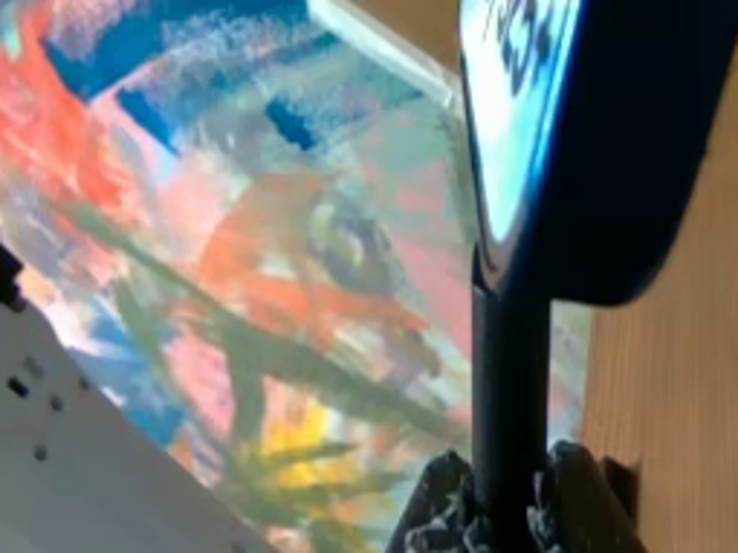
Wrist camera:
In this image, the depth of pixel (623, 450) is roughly 600 mm.
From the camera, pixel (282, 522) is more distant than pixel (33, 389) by 1069 mm.
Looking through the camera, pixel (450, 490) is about 87 mm away.
